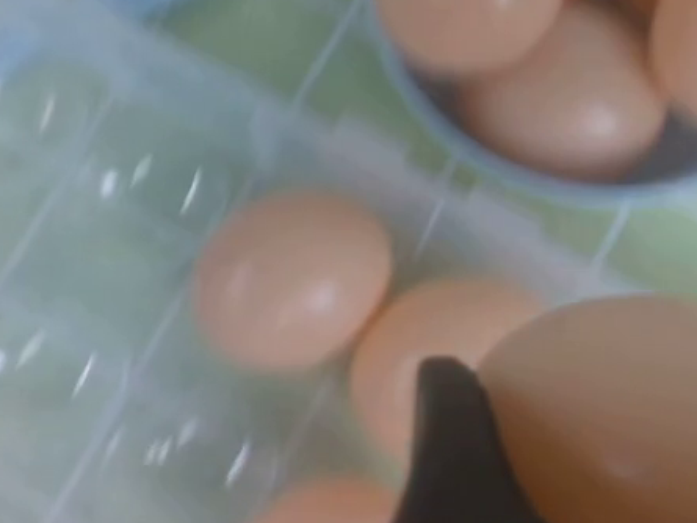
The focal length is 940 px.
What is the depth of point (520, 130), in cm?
22.9
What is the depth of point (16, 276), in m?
0.273
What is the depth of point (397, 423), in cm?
23.0
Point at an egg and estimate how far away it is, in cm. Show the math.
Location: (577, 113)
Edges: (506, 157), (642, 57)
Apparent size = √((642 - 506)² + (157 - 57)²) = 169 px
Real size ≈ 4.1 cm
Distance from the camera = focal length × real size / apparent size = 940 × 4.1 / 169 = 22.8 cm
